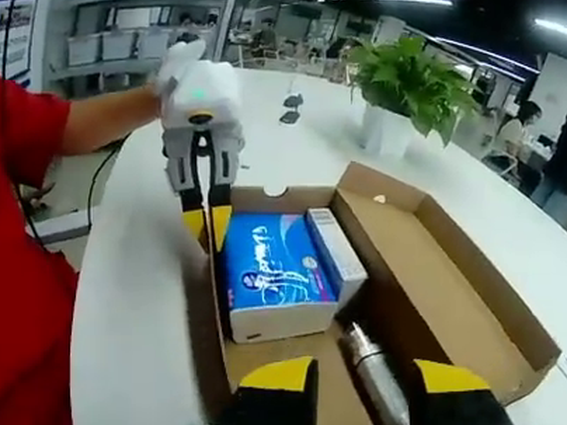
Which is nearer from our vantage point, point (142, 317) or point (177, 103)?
point (177, 103)

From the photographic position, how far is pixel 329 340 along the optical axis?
11.07 inches

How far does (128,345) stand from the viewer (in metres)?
0.246

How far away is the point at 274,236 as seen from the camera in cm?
31.9

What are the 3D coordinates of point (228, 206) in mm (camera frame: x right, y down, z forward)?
(-58, -6, 304)

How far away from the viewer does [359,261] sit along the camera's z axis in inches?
11.76

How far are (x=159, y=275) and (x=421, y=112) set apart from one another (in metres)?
0.633

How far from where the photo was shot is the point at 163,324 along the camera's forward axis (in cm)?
27.6

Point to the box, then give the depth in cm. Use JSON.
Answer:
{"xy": [442, 288], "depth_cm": 26.8}

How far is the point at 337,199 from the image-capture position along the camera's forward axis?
0.358 metres

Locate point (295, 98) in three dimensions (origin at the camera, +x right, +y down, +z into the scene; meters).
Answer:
(0.030, -0.425, 1.055)

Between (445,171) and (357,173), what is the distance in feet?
1.850

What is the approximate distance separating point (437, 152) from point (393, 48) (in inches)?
18.76

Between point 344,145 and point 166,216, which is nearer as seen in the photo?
point 166,216

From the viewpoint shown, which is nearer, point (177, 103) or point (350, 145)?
point (177, 103)

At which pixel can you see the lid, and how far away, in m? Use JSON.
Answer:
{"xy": [458, 261], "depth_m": 0.332}

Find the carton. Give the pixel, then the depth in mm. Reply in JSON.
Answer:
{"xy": [334, 247], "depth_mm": 307}

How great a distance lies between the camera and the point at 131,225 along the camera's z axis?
38.9 cm

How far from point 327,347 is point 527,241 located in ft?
1.933

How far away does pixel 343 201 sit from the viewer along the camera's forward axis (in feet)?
1.135

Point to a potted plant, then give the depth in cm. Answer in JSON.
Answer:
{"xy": [409, 93], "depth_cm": 60.8}

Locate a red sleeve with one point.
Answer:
[35, 128]
